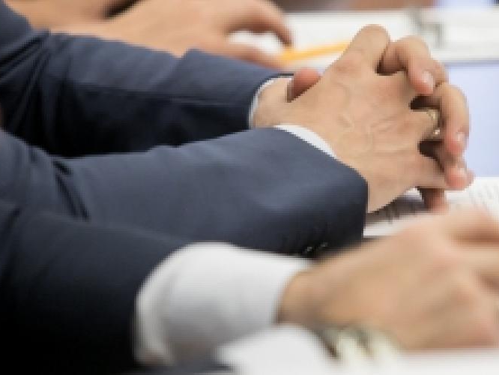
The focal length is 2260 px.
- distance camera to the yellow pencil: 2.03 metres.
